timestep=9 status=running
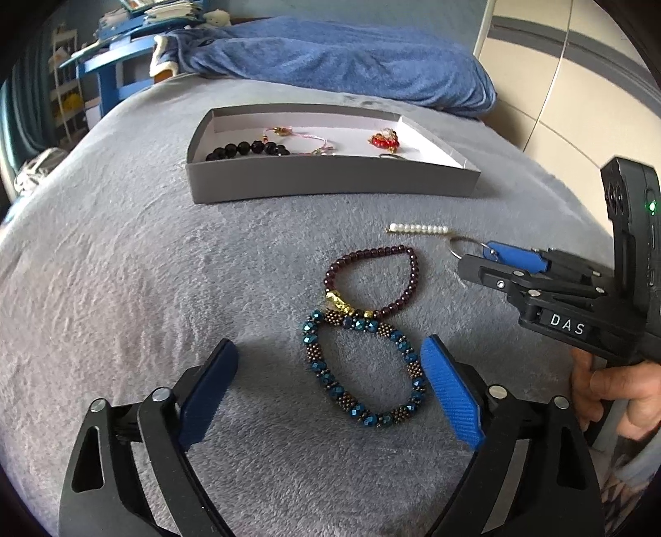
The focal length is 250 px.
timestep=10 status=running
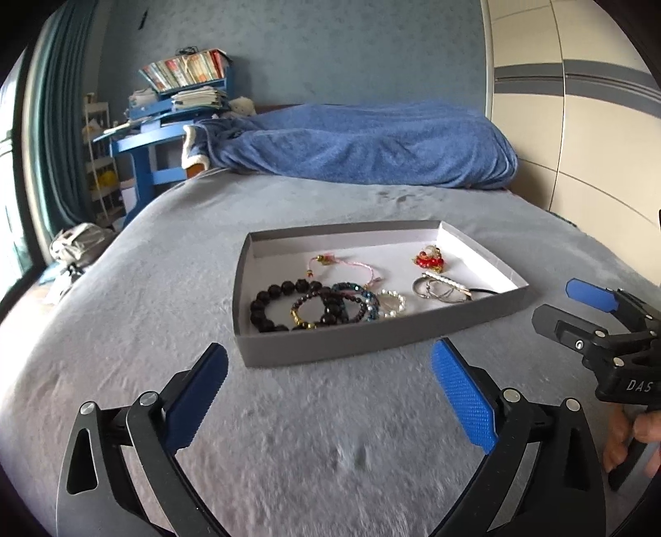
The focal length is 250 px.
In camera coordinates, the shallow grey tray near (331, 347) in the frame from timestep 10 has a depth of 7 in.
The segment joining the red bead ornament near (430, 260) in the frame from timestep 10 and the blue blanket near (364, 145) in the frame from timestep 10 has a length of 28 in.
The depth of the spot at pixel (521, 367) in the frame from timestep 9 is 5 in.
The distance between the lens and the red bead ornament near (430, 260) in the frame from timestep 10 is 12 in.
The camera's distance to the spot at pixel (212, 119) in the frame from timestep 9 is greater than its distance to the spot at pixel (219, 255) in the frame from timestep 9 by 5 in.
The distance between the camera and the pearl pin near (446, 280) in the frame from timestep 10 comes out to 11 in.
